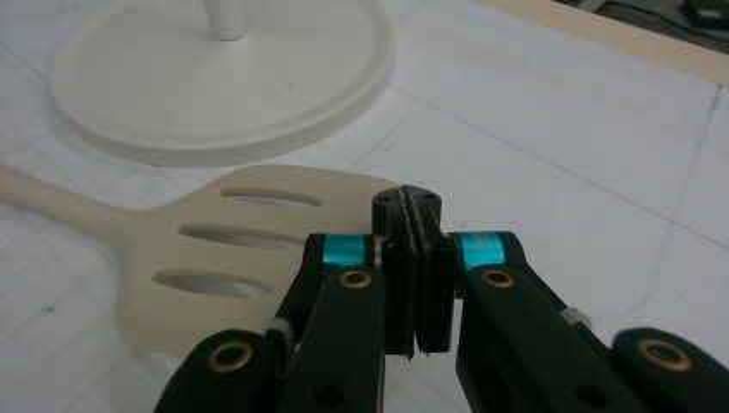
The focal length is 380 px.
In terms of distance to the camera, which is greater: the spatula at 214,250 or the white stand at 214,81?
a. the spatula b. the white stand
b. the white stand
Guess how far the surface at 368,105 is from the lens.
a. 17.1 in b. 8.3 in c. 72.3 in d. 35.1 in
b. 8.3 in
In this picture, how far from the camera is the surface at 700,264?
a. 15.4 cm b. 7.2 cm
a. 15.4 cm
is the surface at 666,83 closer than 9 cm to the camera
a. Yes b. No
b. No
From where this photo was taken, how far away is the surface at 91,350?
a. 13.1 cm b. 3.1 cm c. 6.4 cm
a. 13.1 cm
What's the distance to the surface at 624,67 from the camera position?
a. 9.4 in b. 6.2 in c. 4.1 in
a. 9.4 in
